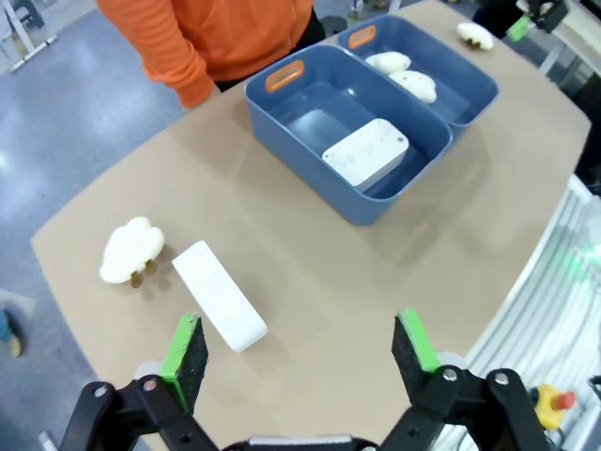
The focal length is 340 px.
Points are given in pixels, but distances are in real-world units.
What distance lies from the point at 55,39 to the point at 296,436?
3.177 meters

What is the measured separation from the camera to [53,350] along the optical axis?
1125mm

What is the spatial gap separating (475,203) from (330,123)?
0.283 meters

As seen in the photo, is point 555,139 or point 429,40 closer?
point 429,40

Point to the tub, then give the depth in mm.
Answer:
[315, 182], 484 mm

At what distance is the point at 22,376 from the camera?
1.054 m

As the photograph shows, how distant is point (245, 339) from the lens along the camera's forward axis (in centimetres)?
36.2

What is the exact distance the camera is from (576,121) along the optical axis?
65.6 cm

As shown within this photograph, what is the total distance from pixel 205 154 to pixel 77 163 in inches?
56.64

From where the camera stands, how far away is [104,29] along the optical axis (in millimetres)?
2005

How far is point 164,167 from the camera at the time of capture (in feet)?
1.688

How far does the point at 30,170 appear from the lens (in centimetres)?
147.9

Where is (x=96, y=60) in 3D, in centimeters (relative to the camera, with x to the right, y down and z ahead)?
(-140.7, -117.2, 184.8)

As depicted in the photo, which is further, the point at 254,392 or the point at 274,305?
the point at 274,305

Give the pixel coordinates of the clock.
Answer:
[366, 153]

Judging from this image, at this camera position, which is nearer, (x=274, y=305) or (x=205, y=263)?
(x=205, y=263)

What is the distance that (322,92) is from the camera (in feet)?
1.915

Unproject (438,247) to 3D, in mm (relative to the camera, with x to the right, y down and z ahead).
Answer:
(209, 26, 488)

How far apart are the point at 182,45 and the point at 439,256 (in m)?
0.538
